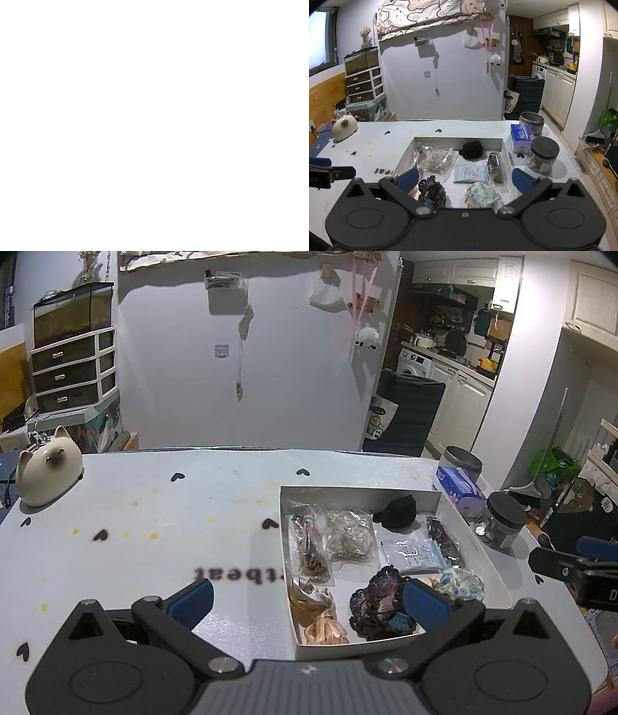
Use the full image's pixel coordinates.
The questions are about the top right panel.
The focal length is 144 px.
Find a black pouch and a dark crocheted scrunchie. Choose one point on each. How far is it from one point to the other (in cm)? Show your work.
Black pouch: at (472, 149), depth ≈ 45.3 cm
Dark crocheted scrunchie: at (431, 190), depth ≈ 30.1 cm
Offset across the image ≈ 12.5 cm
Depth offset = 45.3 - 30.1 = 15.2 cm
Distance = √(offset across the image² + depth offset²) = √(12.5² + 15.2²) = 19.7 cm
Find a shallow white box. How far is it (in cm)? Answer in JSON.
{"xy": [457, 140], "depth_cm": 49.2}
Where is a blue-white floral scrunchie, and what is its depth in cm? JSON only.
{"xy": [482, 195], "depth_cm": 29.5}
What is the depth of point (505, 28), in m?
0.890
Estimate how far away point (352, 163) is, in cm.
43.5
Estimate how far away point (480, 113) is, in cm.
133.0
